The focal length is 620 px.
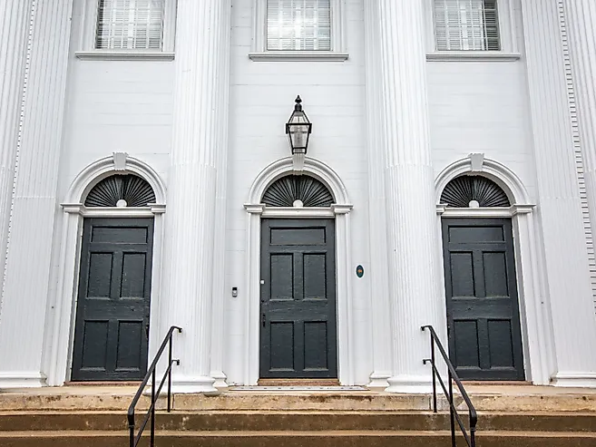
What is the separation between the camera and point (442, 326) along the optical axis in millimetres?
8479

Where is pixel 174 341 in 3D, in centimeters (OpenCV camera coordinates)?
(-155, 148, 777)

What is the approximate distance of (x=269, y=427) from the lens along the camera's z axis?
6.52 meters

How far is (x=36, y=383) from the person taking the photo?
29.5 feet

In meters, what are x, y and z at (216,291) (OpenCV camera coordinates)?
(-1.23, 1.02, 9.30)

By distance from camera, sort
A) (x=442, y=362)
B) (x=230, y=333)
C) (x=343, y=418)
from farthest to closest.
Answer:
(x=230, y=333), (x=442, y=362), (x=343, y=418)

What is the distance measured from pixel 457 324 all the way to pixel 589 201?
109 inches

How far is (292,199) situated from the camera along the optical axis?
10.1 meters

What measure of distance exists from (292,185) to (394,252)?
266 centimetres

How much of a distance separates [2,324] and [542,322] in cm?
819

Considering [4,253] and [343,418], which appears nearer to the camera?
[343,418]

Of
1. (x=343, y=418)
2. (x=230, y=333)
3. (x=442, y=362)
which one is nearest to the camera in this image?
(x=343, y=418)

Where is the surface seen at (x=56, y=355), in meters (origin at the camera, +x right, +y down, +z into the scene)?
(-3.65, 2.00, 9.35)

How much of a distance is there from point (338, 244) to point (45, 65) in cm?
559

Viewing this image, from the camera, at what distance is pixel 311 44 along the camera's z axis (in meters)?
10.6

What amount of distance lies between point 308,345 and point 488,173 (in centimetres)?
402

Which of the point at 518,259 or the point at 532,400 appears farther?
the point at 518,259

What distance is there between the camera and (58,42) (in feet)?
33.5

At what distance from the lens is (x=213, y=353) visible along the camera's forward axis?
9022 millimetres

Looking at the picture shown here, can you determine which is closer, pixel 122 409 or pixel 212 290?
pixel 122 409

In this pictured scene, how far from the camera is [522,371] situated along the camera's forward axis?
957cm

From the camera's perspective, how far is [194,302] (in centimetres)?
785

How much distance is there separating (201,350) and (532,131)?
6358 mm
